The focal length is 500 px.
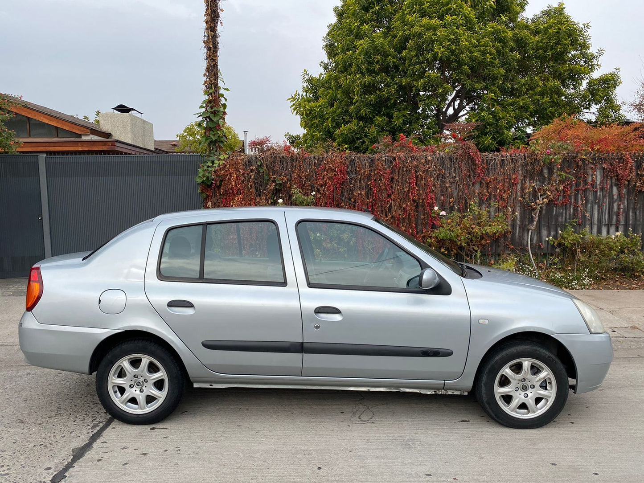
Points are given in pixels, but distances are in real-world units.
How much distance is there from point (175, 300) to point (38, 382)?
2.13m

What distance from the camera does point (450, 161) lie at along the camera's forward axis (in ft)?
28.3

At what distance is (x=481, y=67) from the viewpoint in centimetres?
1578

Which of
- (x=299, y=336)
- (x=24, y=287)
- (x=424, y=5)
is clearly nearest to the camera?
(x=299, y=336)

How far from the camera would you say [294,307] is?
3.57 meters

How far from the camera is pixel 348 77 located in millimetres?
16344

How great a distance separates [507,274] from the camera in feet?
14.0

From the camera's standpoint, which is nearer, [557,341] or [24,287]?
[557,341]

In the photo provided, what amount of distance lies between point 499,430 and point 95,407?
125 inches

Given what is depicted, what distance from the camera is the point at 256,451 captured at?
3354mm

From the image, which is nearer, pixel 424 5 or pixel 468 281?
pixel 468 281

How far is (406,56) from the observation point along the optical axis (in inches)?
606

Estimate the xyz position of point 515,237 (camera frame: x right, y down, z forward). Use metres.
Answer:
(3.44, -0.08, 8.88)

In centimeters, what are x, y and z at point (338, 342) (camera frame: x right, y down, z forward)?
(11, 72, 357)

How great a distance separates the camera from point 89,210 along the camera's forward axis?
906 cm

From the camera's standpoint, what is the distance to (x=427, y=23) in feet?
48.8

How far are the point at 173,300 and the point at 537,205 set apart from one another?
23.3 feet

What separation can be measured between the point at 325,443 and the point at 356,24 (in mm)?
15879

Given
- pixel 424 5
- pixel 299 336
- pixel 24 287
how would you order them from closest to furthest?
pixel 299 336
pixel 24 287
pixel 424 5

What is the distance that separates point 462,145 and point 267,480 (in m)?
6.93

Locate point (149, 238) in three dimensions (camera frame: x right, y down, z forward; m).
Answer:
(-1.30, -0.03, 3.79)

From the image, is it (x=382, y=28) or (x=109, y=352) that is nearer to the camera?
(x=109, y=352)

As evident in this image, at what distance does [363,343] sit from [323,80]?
16584mm
